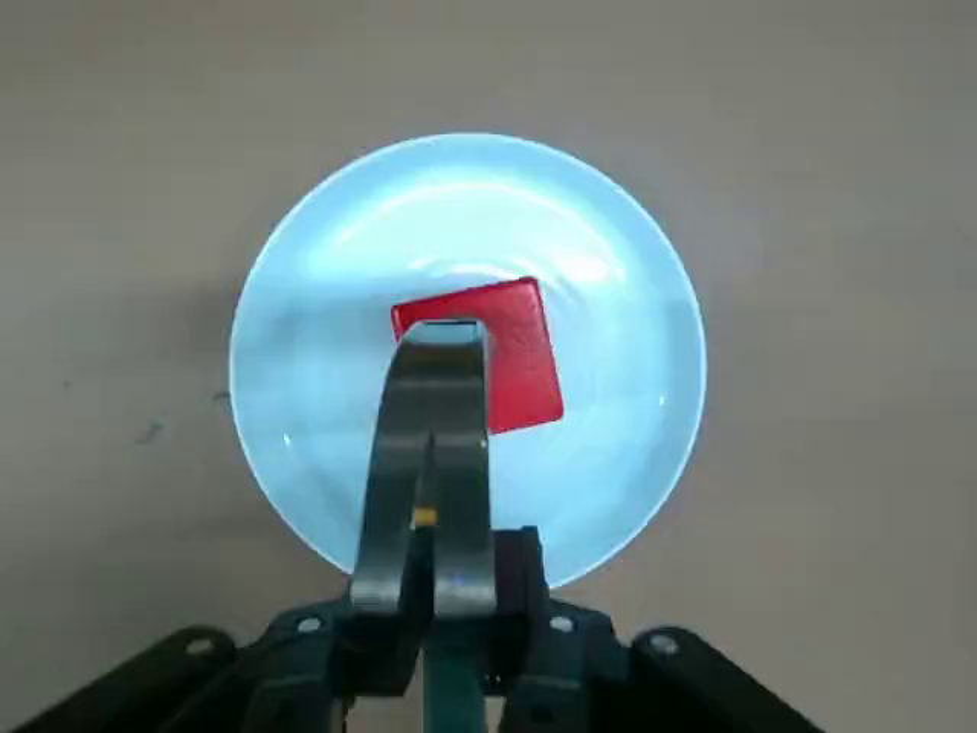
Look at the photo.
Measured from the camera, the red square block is 0.206 m away.
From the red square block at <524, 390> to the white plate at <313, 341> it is 0.096 m.
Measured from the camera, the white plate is 0.245 m away.
